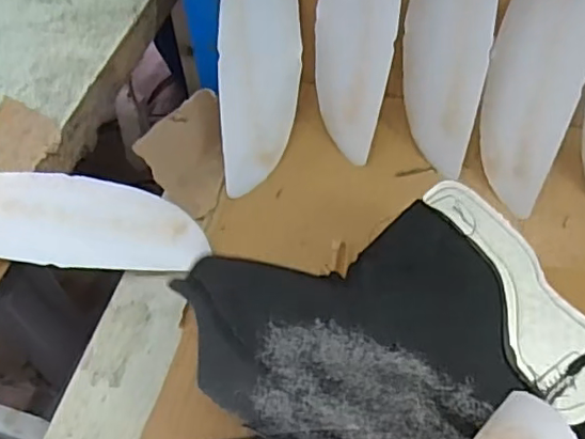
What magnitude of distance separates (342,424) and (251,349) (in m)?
0.06

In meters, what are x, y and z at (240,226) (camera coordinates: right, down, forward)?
(-0.042, 0.006, 0.512)

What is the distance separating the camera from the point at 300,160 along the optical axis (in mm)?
541

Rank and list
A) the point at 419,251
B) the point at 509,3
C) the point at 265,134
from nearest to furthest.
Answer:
1. the point at 419,251
2. the point at 509,3
3. the point at 265,134

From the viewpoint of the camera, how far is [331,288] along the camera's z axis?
1.249 feet

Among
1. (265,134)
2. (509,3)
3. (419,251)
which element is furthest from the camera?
(265,134)

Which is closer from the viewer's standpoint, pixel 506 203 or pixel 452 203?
pixel 452 203

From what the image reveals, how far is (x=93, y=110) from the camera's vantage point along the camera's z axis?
545 mm

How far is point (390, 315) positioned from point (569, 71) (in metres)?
0.23

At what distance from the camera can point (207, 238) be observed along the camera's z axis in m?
0.50

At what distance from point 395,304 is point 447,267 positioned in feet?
0.14

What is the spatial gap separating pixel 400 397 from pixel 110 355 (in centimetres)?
22.6

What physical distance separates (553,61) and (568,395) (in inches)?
9.24

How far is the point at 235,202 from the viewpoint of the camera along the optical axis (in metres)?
0.52

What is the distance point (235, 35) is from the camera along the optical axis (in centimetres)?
48.7

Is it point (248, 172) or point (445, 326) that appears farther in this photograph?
point (248, 172)

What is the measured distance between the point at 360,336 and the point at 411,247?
6.9cm

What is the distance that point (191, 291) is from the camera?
386 millimetres

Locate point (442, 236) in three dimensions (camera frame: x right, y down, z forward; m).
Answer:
(0.095, 0.011, 0.400)

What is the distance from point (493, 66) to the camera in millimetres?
487

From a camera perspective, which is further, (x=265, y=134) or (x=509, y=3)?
(x=265, y=134)

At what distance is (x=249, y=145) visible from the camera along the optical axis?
0.52 metres

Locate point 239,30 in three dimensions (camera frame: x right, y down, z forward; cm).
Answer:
(-4.1, -14.7, 48.7)
